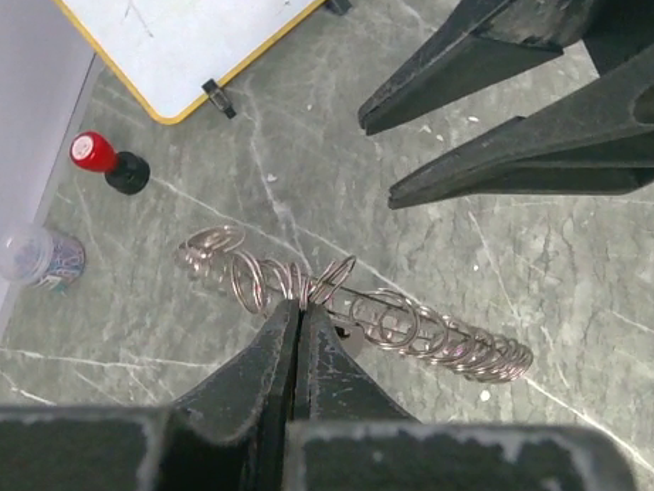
Pixel <571, 161> and pixel <546, 205>: which one is nearer to the camera?
pixel <571, 161>
closest to cam between pixel <156, 104> and pixel <517, 220>?
pixel <517, 220>
How much is the distance from pixel <91, 359> to pixel <571, 161>? Round it.
approximately 50 centimeters
i need the depth for pixel <348, 253>
Round it.
approximately 48 centimeters
Measure how far pixel <348, 253> and pixel <546, 205> are from each other. Round it.
approximately 16 centimeters
